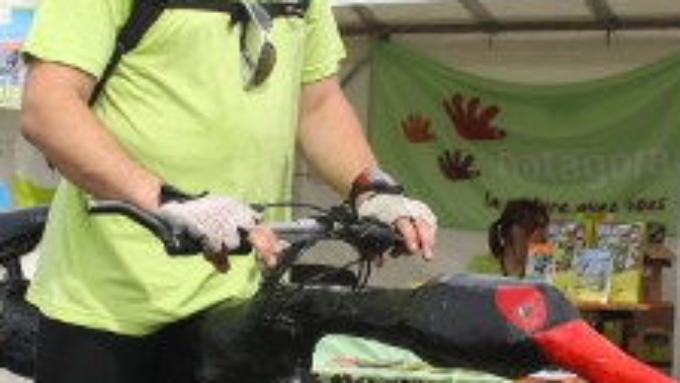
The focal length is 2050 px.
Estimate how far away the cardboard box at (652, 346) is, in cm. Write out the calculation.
Edge pixels: (628, 346), (671, 346)
True span ≈ 21.8 cm
Span in the image = 671 − 628 = 43 px
Distance = focal length × true span ÷ span in the image = 2050 × 21.8 ÷ 43 = 1039.3 cm
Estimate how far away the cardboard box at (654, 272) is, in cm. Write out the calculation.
Edge pixels: (661, 242), (655, 303)
True span ≈ 30.7 cm
Span in the image = √((661 − 655)² + (303 − 242)²) = 61 px
Distance = focal length × true span ÷ span in the image = 2050 × 30.7 ÷ 61 = 1031.7 cm
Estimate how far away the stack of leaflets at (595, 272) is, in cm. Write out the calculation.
Edge pixels: (596, 248), (590, 302)
True span ≈ 27.3 cm
Span in the image = √((596 − 590)² + (302 − 248)²) = 54 px
Distance = focal length × true span ÷ span in the image = 2050 × 27.3 ÷ 54 = 1036.4 cm
